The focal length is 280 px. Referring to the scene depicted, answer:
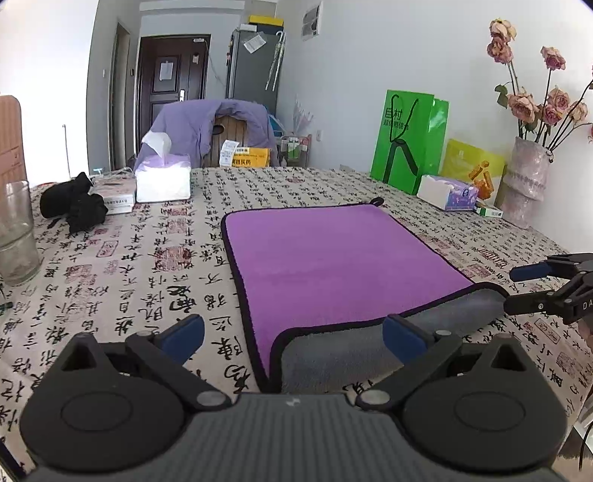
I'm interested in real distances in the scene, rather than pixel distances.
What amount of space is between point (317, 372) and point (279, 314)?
0.078 m

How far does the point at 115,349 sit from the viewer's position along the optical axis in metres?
0.078

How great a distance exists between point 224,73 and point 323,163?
331.1 centimetres

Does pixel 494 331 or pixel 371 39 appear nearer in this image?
pixel 494 331

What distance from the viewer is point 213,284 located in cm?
27.4

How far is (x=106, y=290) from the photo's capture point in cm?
23.7

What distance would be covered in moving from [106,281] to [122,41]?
14.187ft

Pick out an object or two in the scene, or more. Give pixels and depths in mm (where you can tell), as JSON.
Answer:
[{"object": "green bag", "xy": [408, 140], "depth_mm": 665}, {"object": "tissue box", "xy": [164, 178], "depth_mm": 440}, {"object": "black cloth", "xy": [74, 204], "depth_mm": 322}, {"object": "glass", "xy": [14, 230]}, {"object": "flower vase", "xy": [528, 185], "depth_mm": 544}, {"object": "tissue pack", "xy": [448, 193], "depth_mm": 575}]

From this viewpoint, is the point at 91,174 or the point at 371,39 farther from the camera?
the point at 91,174

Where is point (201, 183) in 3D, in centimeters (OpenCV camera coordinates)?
(-20.3, -12.4, 57.3)

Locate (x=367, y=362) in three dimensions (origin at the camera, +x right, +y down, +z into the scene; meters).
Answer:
(0.053, 0.090, 0.190)

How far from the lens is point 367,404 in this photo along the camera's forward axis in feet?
0.181

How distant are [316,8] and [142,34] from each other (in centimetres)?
333.8

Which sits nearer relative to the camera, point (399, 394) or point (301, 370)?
point (399, 394)

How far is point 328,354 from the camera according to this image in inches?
7.32

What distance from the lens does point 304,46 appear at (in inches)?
84.00

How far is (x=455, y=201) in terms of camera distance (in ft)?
1.934

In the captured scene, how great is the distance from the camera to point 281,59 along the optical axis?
2691mm
